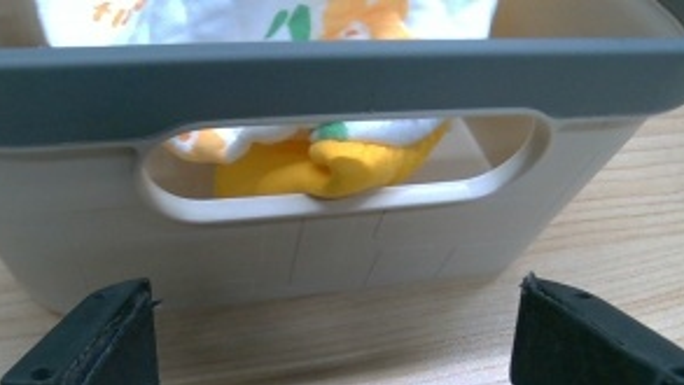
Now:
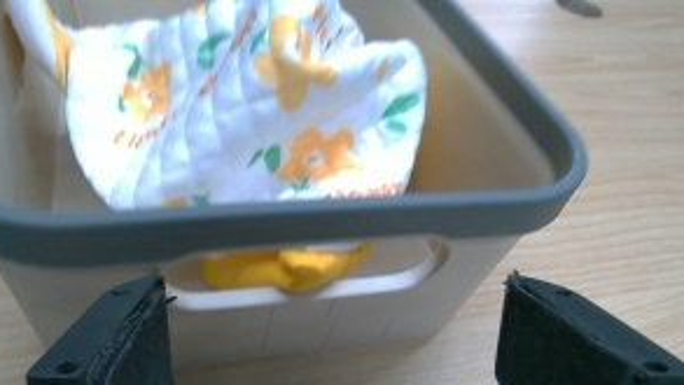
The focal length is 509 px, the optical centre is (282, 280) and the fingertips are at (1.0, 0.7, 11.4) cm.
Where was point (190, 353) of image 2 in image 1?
[191, 289]
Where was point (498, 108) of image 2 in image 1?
out of view
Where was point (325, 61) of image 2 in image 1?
out of view
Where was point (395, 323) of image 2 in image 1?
[460, 250]
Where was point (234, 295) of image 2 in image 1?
[249, 202]
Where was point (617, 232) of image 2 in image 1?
out of view
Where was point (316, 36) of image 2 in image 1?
out of view
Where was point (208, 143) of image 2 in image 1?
out of view
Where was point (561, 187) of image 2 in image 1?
out of view
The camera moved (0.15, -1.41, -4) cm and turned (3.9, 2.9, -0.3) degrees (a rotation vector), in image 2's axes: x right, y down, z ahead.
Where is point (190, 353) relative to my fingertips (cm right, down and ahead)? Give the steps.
In image 1: (191, 289)
Lens distortion: small
With the camera's turn undone = (191, 289) rotated by (-3.9, -2.9, 0.3) degrees = (164, 323)
Parallax in y = 323 − 353 = -30 px
Pixels from centre = 323 − 280 = 43 px
Depth = (focal length × move down − pixels from centre × move ahead) / parallax = (509 × (-1.41) − 43 × (-4)) / (-30) = (-717.69 − (-172)) / (-30) = -545.69 / (-30) = 18.2 cm
Right of the camera = (x − centre x) × depth / focal length = (190 − 282) × 18.2 / 509 = -3.3 cm
Down from the camera = (y − centre y) × depth / focal length = (353 − 280) × 18.2 / 509 = 2.6 cm
Offset = (right, down, depth) − fingertips = (-3.3, 2.6, 18.2) − (1.0, 0.7, 11.4) = (-4.3, 1.9, 6.8) cm
If I closed now, would that point be between the fingertips? no
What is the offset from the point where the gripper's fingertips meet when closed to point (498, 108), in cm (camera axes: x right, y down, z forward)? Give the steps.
In image 1: out of view, so can't triangulate
Depth ≈ 19.8 cm
Right of the camera = (x − centre x) × depth / focal length = (498 − 282) × 19.8 / 509 = 8.4 cm
Down from the camera = (y − centre y) × depth / focal length = (108 − 280) × 19.8 / 509 = -6.7 cm
Offset = (right, down, depth) − fingertips = (8.4, -6.7, 19.8) − (1.0, 0.7, 11.4) = (7.4, -7.4, 8.4) cm
If I closed now, would that point be between the fingertips? no
